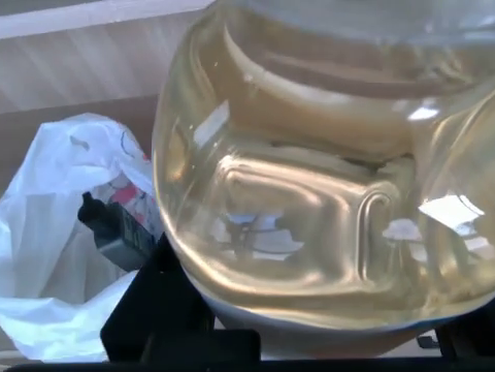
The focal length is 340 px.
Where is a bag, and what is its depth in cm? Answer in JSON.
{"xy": [53, 285], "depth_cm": 47.3}
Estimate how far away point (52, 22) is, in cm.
40.7
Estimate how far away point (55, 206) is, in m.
0.517
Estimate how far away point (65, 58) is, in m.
0.625
